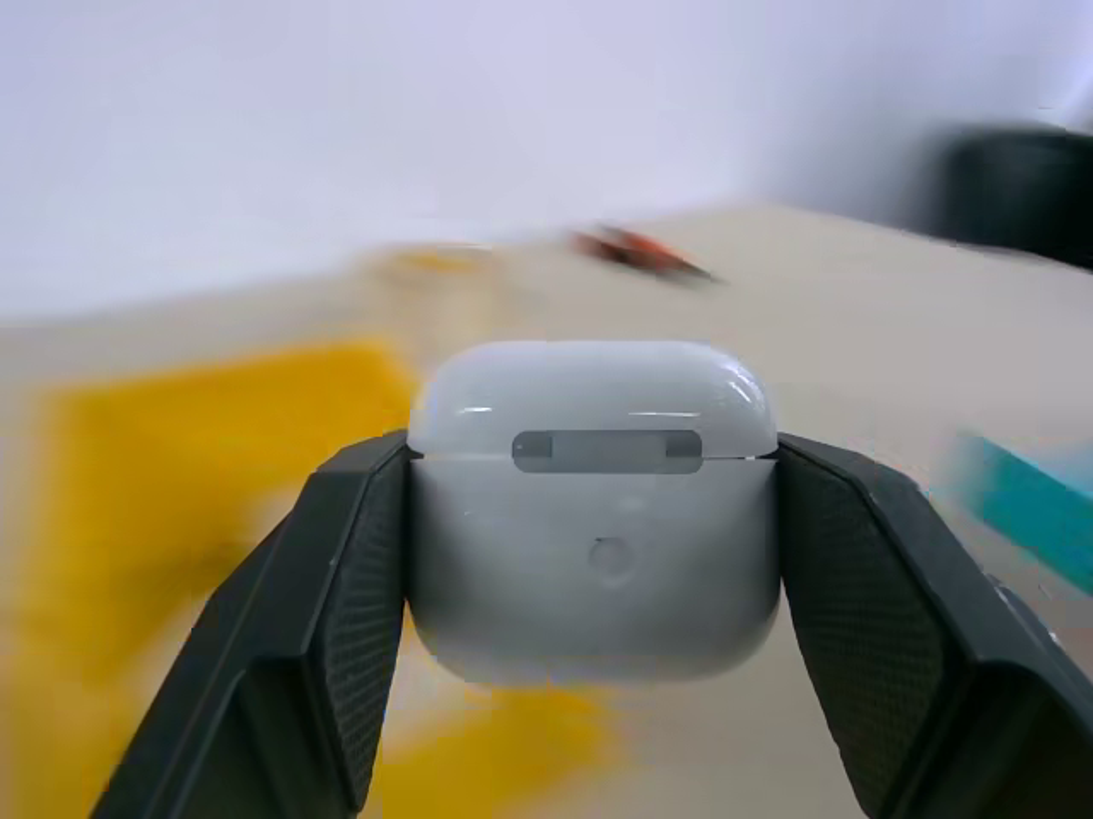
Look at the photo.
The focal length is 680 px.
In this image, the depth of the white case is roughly 8.7 centimetres.
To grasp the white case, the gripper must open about 4.9 centimetres.
